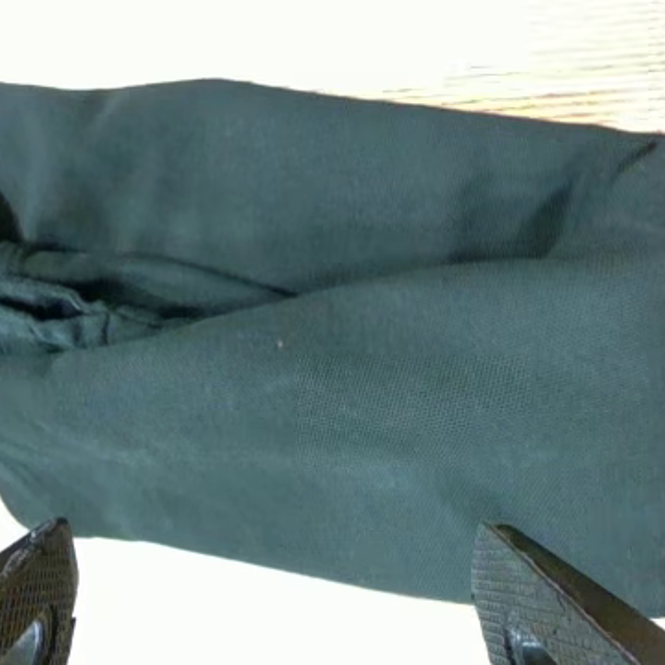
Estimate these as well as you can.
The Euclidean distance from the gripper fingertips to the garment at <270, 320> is 0.09 m.
